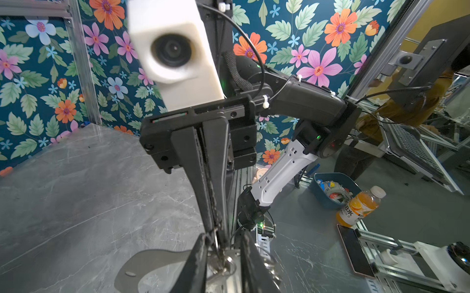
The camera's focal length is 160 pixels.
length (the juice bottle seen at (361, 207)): 20 cm
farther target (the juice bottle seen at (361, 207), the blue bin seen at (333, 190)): the blue bin
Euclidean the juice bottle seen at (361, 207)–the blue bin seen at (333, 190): 16 cm
